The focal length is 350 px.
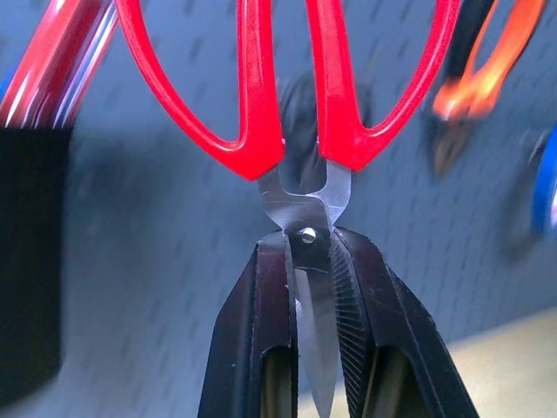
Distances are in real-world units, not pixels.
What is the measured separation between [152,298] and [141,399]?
0.337ft

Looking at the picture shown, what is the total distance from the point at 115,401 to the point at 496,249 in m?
0.390

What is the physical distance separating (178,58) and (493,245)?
0.342 m

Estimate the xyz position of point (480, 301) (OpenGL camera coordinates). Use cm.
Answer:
(22.7, -10.1, -37.9)

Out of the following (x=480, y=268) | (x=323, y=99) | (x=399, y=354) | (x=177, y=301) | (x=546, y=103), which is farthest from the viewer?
(x=480, y=268)

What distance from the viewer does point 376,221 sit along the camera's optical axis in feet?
0.947

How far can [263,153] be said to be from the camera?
9.0 cm

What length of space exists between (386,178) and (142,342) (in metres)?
0.234

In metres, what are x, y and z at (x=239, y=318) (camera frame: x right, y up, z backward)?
(-0.007, -0.021, -0.066)

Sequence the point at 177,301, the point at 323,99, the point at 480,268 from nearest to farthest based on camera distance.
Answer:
1. the point at 323,99
2. the point at 177,301
3. the point at 480,268

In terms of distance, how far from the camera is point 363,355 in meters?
0.063

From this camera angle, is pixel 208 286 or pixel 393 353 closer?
pixel 393 353

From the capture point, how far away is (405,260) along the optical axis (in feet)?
1.035

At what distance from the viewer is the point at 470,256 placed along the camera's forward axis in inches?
13.58

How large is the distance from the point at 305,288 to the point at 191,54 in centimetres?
17.1

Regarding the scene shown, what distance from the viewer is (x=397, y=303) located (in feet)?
0.217

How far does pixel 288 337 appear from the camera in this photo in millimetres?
60

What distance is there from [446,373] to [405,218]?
0.255m

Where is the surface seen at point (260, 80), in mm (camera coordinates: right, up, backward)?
(-4, 32, -83)

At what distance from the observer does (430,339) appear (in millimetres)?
61

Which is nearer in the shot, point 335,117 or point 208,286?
point 335,117

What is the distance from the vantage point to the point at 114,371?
27.0cm

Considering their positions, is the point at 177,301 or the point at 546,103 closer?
the point at 177,301
